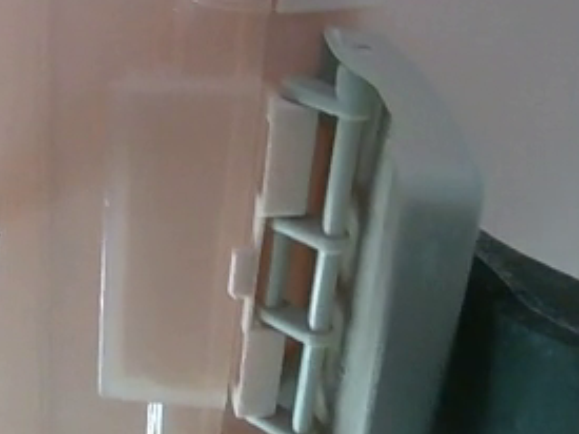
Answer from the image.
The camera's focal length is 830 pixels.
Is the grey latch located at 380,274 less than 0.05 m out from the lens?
No.

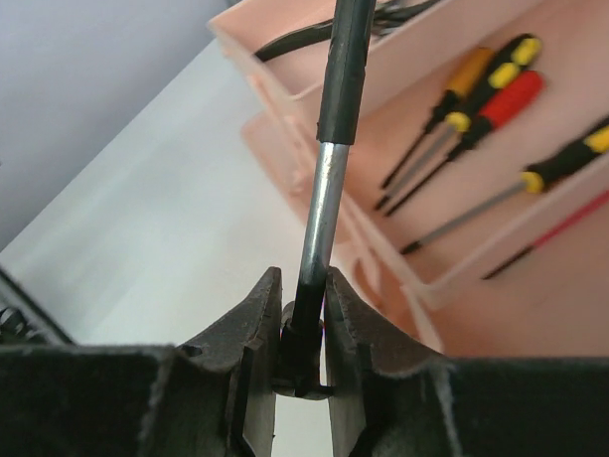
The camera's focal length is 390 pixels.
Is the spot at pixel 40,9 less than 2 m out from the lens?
Yes.

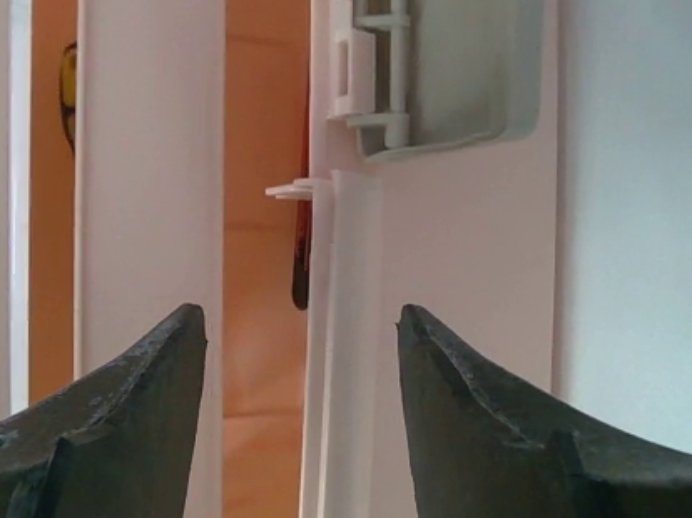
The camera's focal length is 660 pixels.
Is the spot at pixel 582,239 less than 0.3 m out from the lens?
Yes.

